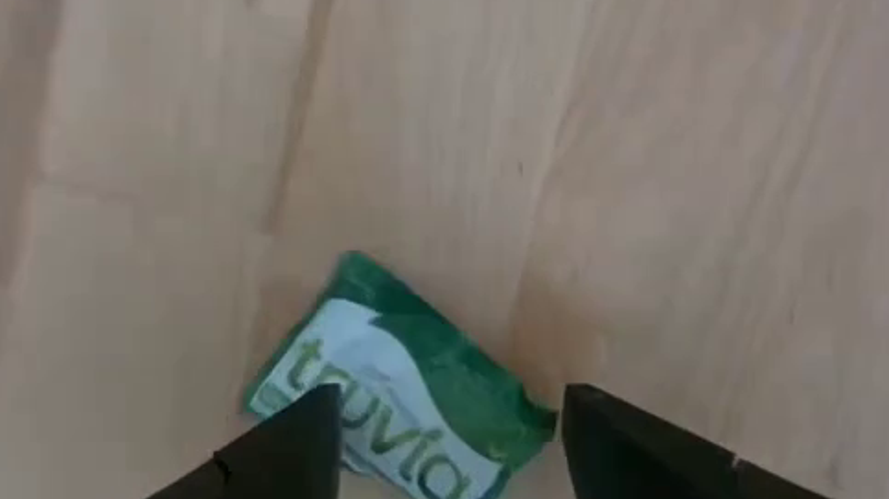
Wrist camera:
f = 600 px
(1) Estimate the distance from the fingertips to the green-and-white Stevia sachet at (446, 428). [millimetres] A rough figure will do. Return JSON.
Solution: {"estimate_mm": 7}
